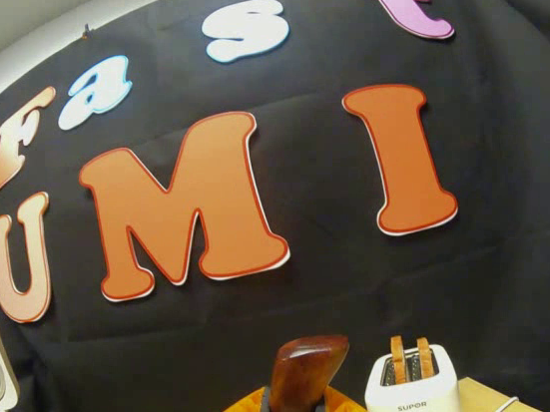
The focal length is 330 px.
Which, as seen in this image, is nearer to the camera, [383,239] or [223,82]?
[383,239]

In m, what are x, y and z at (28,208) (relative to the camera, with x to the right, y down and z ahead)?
(-0.565, -0.016, 0.575)

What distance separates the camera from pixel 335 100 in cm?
55.6

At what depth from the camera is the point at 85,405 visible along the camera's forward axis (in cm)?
50.9

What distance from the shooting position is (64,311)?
0.53 metres

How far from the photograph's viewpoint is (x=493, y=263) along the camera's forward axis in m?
0.48

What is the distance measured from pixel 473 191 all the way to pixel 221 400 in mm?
648

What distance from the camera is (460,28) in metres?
0.59

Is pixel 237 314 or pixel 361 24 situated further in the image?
pixel 361 24

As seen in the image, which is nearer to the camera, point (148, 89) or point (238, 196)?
point (238, 196)

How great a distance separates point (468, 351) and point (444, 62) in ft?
2.24

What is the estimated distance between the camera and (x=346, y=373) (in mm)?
481

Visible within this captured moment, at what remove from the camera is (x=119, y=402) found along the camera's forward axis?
1.643 ft

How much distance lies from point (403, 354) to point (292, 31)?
0.75 meters

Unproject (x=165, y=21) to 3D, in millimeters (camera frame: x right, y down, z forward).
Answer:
(-291, -569, 682)

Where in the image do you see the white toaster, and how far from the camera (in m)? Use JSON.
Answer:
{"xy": [414, 406], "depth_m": 0.273}

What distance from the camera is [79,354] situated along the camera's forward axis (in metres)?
0.52

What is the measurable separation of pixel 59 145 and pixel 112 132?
0.15 m
